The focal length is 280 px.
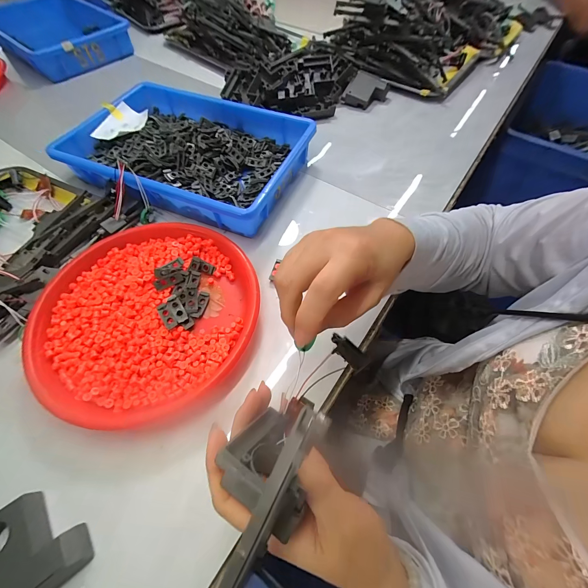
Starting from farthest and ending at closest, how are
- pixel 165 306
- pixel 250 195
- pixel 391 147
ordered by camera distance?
pixel 391 147, pixel 250 195, pixel 165 306

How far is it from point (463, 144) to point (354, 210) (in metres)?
0.290

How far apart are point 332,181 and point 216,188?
19.9cm

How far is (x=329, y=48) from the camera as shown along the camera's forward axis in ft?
2.267

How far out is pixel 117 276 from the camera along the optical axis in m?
0.364

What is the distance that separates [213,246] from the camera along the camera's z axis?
0.387 meters

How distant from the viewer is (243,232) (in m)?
0.409

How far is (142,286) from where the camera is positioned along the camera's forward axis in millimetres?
358

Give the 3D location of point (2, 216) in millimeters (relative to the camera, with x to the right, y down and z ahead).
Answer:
(-444, -118, 420)

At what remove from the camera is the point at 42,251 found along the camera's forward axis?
363mm

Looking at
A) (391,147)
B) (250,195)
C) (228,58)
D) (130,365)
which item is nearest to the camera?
(130,365)

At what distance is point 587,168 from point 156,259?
97.4cm

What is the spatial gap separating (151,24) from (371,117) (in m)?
0.758

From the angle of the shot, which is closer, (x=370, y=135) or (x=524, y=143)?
(x=370, y=135)

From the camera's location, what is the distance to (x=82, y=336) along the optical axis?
0.320m

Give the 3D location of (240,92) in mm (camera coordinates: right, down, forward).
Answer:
(-104, -390, 535)

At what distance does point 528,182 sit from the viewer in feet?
2.331

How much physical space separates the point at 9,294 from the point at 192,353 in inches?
8.96

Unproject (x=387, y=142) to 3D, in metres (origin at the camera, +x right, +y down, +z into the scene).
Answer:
(0.184, -0.298, 0.542)

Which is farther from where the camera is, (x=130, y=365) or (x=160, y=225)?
(x=160, y=225)

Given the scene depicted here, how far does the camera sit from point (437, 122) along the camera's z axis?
0.575 meters

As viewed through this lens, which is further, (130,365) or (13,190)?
(13,190)
